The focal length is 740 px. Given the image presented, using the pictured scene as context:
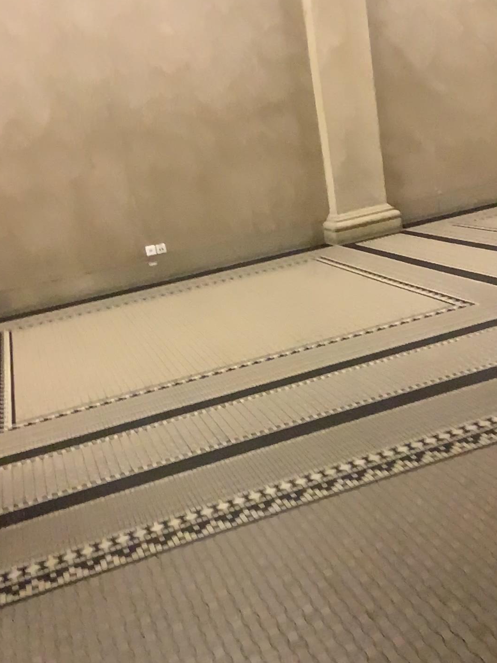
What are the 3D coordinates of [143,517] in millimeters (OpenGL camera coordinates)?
(-388, -689, -2766)

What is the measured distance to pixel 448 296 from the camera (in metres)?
4.75

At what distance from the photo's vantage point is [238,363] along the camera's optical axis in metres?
4.34

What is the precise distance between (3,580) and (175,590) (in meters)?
0.64

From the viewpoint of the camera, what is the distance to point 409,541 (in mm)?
2336

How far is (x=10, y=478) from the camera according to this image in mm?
3277

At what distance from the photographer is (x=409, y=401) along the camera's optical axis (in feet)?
11.1

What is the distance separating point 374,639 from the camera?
1956 millimetres

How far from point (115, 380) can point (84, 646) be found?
2.31 metres

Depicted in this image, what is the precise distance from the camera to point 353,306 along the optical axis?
4932 mm

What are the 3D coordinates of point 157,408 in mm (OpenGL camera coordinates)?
(-469, -401, -3862)

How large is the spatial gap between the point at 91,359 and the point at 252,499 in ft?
7.85

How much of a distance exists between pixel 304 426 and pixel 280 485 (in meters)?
0.58

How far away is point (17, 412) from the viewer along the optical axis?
13.5 feet

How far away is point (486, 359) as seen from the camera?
3.71m

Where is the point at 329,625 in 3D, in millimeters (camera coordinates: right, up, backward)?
(222, -805, -2036)
